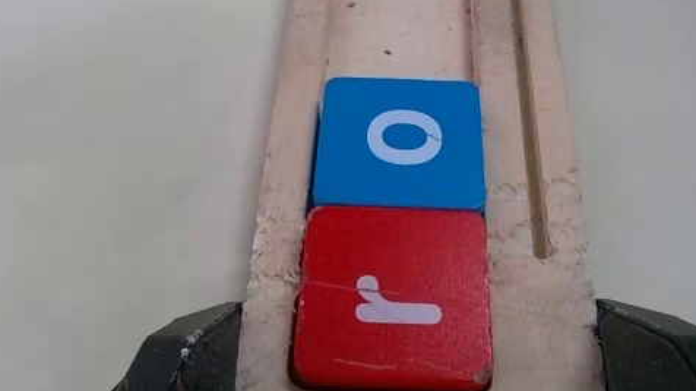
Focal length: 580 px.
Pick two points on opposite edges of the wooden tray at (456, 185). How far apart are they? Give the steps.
Real size ≈ 5.9 cm
Edges: (262, 185), (576, 185)
Apparent size = 576 - 262 = 314 px
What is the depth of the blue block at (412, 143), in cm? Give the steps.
Real size ≈ 3.0 cm
Edges: (319, 141), (481, 145)
Apparent size = √((481 - 319)² + (145 - 141)²) = 162 px
Depth = focal length · real size / apparent size = 580 · 3.0 / 162 = 10.7 cm
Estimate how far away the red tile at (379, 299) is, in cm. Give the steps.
Real size ≈ 3.1 cm
Edges: (300, 297), (488, 304)
Apparent size = √((488 - 300)² + (304 - 297)²) = 188 px
Depth = focal length · real size / apparent size = 580 · 3.1 / 188 = 9.6 cm
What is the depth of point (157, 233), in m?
0.11
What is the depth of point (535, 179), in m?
0.11
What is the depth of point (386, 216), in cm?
10.2
